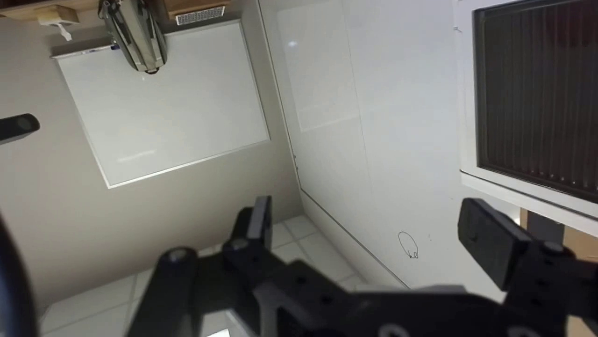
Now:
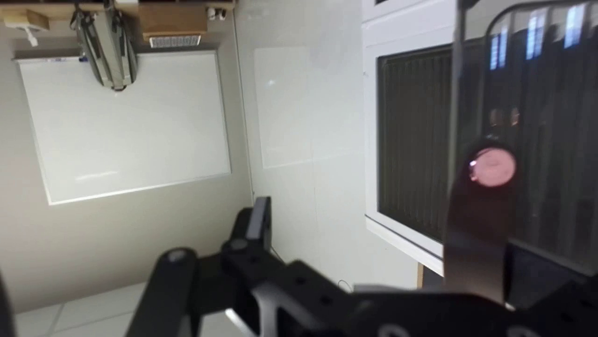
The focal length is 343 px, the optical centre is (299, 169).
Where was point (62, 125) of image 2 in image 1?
[106, 114]
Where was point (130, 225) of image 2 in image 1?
[183, 201]
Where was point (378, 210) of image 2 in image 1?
[479, 165]
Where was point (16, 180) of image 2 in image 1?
[75, 171]
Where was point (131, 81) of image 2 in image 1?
[163, 62]
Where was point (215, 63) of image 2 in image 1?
[241, 32]
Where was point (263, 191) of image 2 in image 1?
[303, 154]
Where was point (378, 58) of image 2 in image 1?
[475, 11]
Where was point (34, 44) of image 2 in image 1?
[68, 38]
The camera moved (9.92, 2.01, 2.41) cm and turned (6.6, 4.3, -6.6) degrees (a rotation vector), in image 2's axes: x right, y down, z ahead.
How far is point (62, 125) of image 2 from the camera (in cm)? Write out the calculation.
Same point in image 1: (106, 114)
Lens distortion: small
Corrected for the turn = (106, 114) rotated by (-6.6, -4.3, 6.6) degrees = (80, 128)
Shift in x = 80 - 62 = 18 px
Pixels from centre = 80 - 299 = -219 px
Depth = (focal length * move right - pixels from centre * move ahead) / shift = (343 * 9.92 - (-219) * 2.41) / 18 = (3402.56 - (-527.79)) / 18 = 3930.35 / 18 = 218.4 cm
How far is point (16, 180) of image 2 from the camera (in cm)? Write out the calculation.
Same point in image 1: (75, 171)
Lens distortion: small
Corrected for the turn = (75, 171) rotated by (-6.6, -4.3, 6.6) degrees = (35, 183)
Shift in x = 35 - 16 = 19 px
Pixels from centre = 35 - 299 = -264 px
Depth = (focal length * move right - pixels from centre * move ahead) / shift = (343 * 9.92 - (-264) * 2.41) / 19 = (3402.56 - (-636.24)) / 19 = 4038.8 / 19 = 212.6 cm
